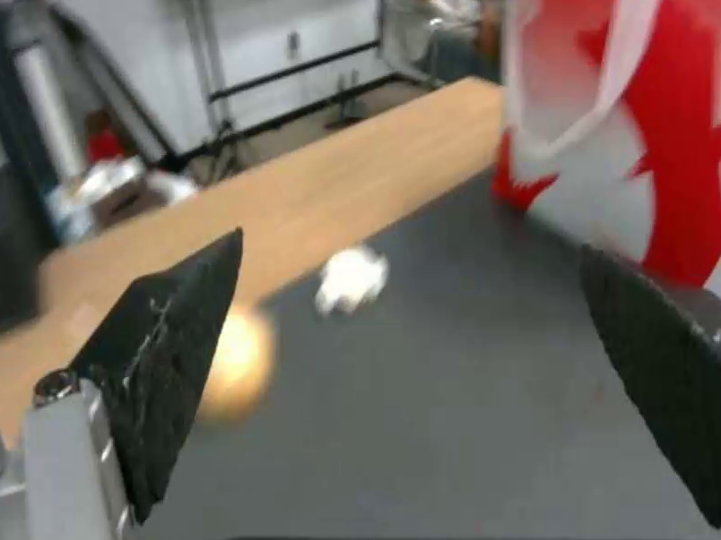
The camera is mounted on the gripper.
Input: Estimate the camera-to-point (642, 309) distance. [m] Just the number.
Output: 0.094
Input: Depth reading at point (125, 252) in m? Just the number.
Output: 0.570
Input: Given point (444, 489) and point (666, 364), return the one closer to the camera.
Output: point (666, 364)
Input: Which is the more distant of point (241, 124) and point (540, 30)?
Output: point (241, 124)
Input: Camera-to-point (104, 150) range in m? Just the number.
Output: 2.342
